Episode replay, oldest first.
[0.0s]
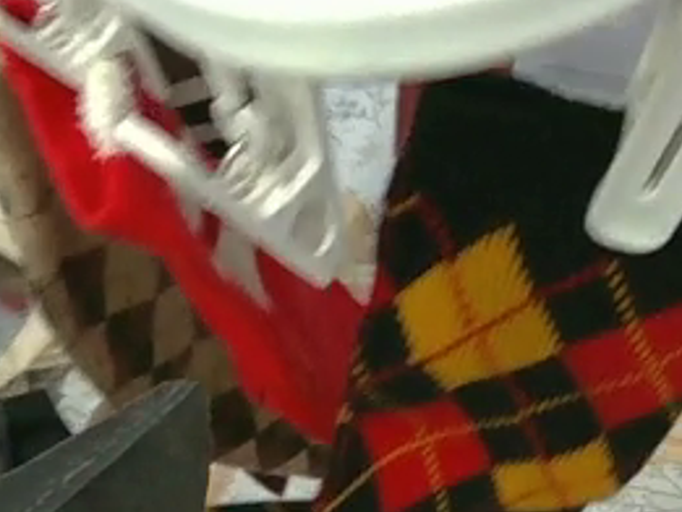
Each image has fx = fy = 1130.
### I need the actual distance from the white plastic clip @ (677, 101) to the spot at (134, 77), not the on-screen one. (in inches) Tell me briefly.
About 4.6 in apart.

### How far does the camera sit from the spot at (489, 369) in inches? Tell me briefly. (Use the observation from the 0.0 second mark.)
Looks like 9.4 in.

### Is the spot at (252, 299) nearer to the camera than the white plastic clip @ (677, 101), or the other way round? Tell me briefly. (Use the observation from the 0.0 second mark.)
The white plastic clip @ (677, 101).

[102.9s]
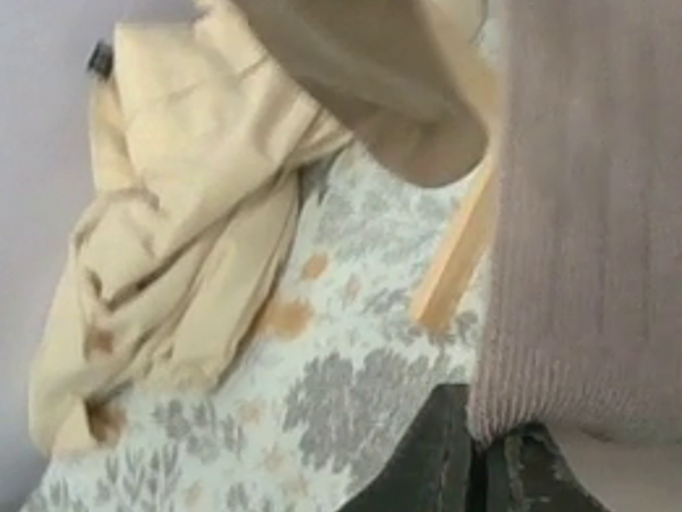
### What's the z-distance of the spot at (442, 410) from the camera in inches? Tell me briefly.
The spot at (442, 410) sits about 5.0 in away.

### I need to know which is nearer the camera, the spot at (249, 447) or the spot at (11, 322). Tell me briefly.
The spot at (249, 447) is closer to the camera.

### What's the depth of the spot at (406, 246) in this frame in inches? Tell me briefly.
I'd say 28.2 in.

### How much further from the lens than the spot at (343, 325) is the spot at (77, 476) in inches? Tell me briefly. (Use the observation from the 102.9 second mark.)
The gap is 4.4 in.

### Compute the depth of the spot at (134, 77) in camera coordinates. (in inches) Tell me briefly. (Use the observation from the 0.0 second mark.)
I'd say 9.4 in.

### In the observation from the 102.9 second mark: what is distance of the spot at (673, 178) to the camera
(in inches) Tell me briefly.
About 5.2 in from the camera.

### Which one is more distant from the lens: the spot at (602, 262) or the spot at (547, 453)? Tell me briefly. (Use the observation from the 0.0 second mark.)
The spot at (547, 453) lies farther out.

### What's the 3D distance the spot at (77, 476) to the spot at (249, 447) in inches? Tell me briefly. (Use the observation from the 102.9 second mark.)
I get 6.7 in.

